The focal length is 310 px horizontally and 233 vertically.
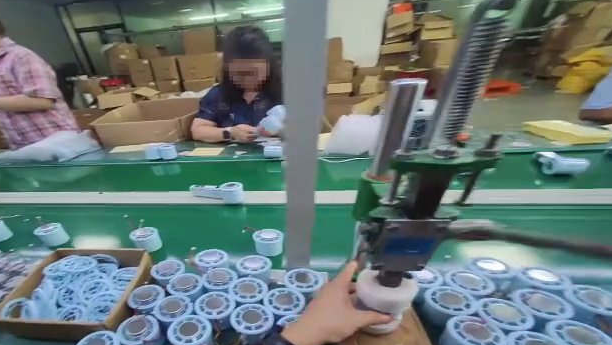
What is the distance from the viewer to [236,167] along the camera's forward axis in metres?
1.14

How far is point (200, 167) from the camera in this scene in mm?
1146

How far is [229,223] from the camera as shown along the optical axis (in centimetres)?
85.6

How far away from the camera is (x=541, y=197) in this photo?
35.1cm

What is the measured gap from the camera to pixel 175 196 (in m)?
0.83

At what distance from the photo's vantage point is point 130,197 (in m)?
0.85

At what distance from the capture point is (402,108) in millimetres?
355

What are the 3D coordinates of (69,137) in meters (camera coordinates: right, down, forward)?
(-1.054, -0.228, 1.276)

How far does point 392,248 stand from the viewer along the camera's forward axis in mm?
324

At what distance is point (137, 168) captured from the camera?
124.1cm

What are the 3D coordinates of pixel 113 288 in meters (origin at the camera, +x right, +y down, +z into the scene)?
(-0.315, 0.251, 0.430)
